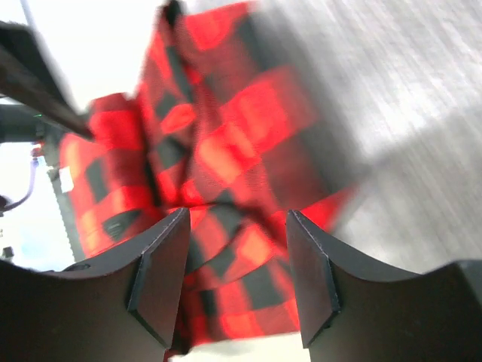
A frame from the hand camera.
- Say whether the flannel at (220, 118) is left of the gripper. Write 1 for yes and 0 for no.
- 1
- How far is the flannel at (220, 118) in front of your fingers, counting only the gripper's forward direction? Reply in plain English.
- Still 3.8 inches.
